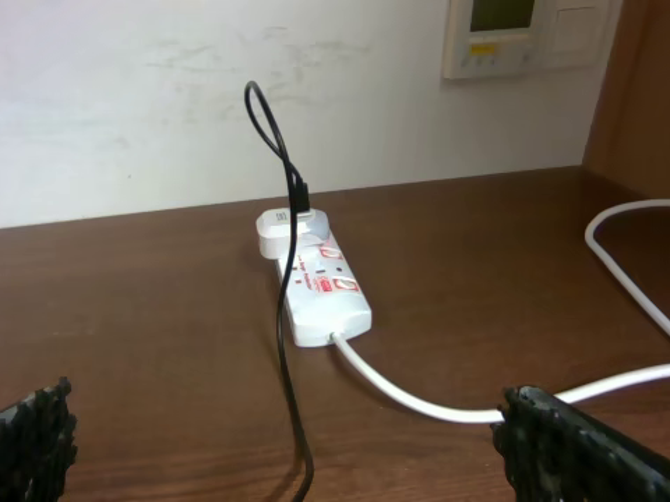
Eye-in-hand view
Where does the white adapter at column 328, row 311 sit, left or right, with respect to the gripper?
Looks like right.
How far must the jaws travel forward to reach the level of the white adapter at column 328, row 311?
Roughly 23.6 cm ahead of the tips.
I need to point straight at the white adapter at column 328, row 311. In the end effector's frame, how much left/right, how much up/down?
Shift 3.0 cm right and 12.3 cm down.
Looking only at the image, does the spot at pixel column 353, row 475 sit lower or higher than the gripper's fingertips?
The spot at pixel column 353, row 475 is lower in the image.
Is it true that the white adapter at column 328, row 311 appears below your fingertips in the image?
No.
